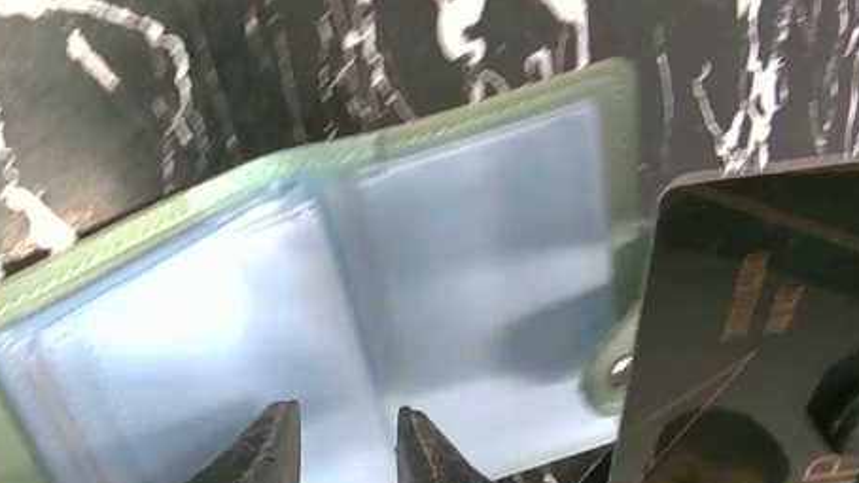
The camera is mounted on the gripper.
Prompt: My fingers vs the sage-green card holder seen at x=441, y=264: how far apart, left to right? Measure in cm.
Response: right 2.1

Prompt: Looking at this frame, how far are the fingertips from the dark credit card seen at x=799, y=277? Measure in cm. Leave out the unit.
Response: 8.4

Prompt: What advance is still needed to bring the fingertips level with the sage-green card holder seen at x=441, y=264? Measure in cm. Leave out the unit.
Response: 3.6

